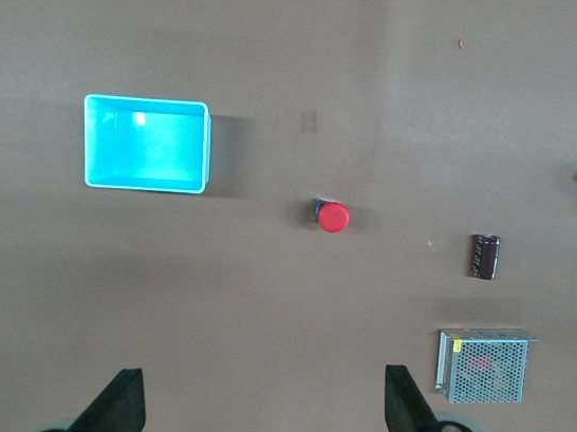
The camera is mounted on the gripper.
1. In the picture, is the box located at 147,143 further left or further right than the button located at 332,216?
left
2. Does the width of the button located at 332,216 fall short of 0.09 metres?
yes
3. Hey, in this wrist-cam shot, is the box located at 147,143 down or up from the button located at 332,216?
up
